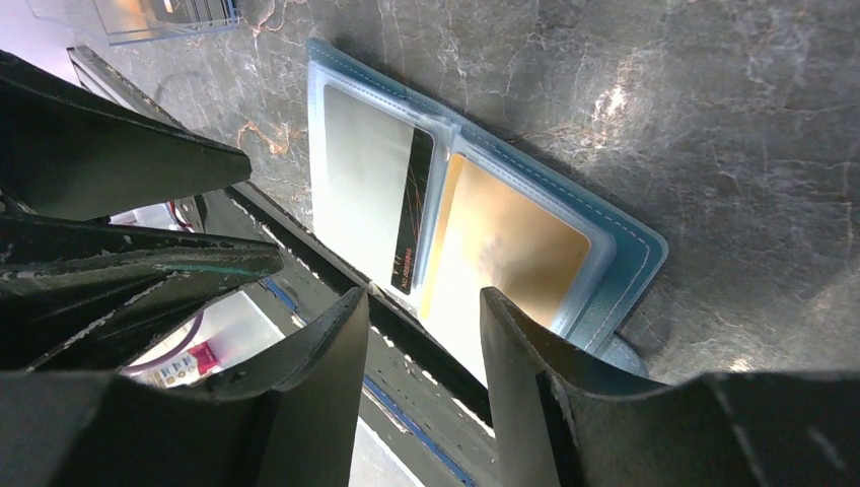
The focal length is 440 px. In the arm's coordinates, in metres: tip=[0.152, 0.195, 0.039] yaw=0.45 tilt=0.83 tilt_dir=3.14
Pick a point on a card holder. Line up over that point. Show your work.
Card holder: at (625, 254)
Going straight down, the gripper lands at: (466, 268)
Error right in the picture ≈ 0.051 m
Error up in the picture ≈ 0.027 m
Picture right, in the arm's axes = (cos(yaw), sin(yaw)) = (cos(0.45), sin(0.45)) = (0.900, 0.435)
Picture up, in the arm's axes = (-sin(yaw), cos(yaw)) = (-0.435, 0.900)
Move = error right × picture right + error up × picture up = 0.051 × (0.900, 0.435) + 0.027 × (-0.435, 0.900) = (0.034, 0.046) m
New position = tip + move = (0.152, 0.195) + (0.034, 0.046) = (0.186, 0.241) m
Length of the move = √(0.034² + 0.046²) = 0.057 m
Lined up to begin with (within 0.02 m)? 0.057 ≥ 0.02, so no
